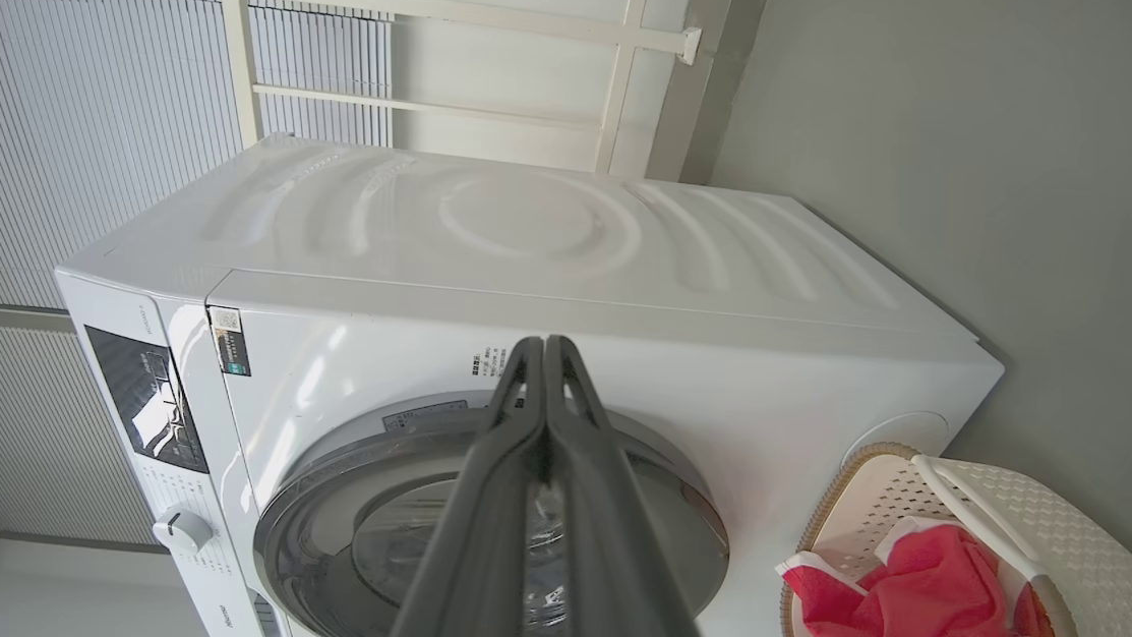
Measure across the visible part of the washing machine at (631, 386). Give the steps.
Real span ≈ 83.2 cm
Edges: (100, 386), (991, 386)
Span in pixels = 991 - 100 = 891 px
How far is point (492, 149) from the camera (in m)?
1.37
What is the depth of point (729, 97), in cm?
111.7
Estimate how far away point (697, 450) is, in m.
0.49
